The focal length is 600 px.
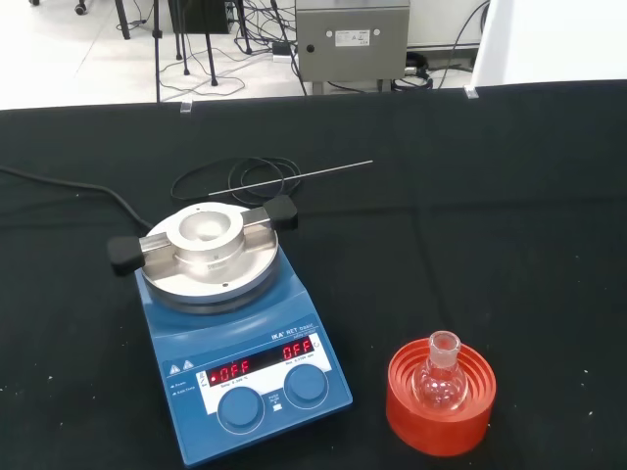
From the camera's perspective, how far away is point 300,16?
2283 millimetres

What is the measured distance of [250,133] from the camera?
3.171 feet

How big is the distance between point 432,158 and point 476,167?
0.066m

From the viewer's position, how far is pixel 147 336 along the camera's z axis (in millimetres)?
647

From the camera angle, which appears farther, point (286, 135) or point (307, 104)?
point (307, 104)

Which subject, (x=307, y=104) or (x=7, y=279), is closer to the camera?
(x=7, y=279)

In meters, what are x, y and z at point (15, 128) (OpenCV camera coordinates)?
(-0.495, -0.176, 0.993)

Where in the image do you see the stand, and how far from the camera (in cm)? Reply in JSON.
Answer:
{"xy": [438, 434], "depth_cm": 51.4}

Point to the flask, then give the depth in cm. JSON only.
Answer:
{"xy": [439, 377], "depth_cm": 52.5}

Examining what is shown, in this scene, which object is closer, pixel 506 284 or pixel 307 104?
pixel 506 284

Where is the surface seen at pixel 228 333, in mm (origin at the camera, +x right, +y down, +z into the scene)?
(-84, 94, 574)

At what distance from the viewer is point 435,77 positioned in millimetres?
2698

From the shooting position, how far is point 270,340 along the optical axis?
22.51 inches

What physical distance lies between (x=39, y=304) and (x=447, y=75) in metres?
2.352

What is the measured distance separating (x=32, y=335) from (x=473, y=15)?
2.482 m

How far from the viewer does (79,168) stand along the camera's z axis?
0.897 metres

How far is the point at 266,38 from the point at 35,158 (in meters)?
2.257

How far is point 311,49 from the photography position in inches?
93.11

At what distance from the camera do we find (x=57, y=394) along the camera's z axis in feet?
1.945
